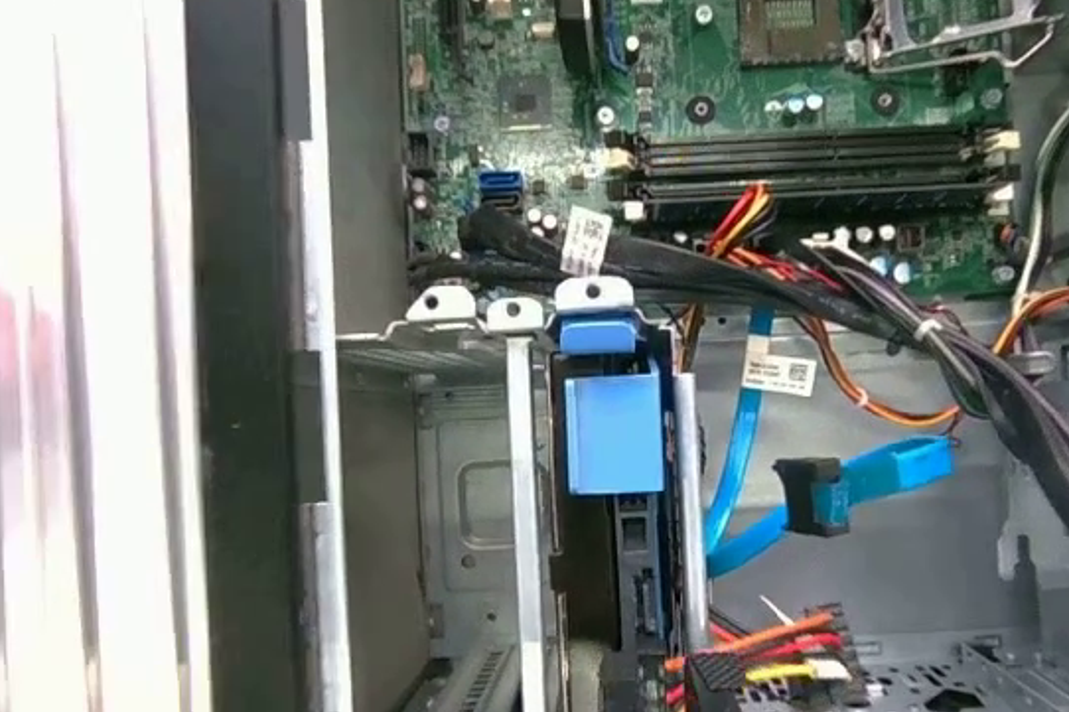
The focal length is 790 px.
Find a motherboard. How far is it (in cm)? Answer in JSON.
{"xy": [630, 64], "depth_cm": 31.6}
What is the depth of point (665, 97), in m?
0.32
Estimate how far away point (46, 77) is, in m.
0.34
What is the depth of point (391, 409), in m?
0.29
